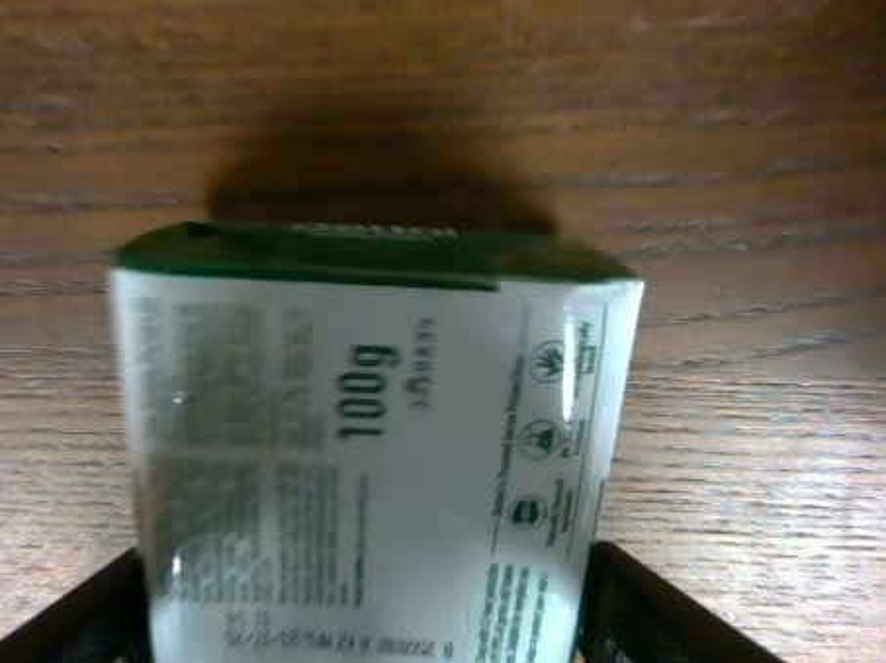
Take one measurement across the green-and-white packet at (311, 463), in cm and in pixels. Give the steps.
Physical size: about 5.4 cm
Edges: (132, 463), (609, 463)
Size in pixels = 609 - 132 = 477 px
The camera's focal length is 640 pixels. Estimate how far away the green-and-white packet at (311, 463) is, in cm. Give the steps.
Distance from the camera = focal length * physical size / size in pixels = 640 * 5.4 / 477 = 7.2 cm
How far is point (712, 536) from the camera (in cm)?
10.4
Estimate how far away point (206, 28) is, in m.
0.082
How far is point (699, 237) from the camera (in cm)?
8.9
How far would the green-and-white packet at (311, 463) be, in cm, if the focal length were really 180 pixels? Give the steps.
Distance from the camera = focal length * physical size / size in pixels = 180 * 5.4 / 477 = 2.0 cm
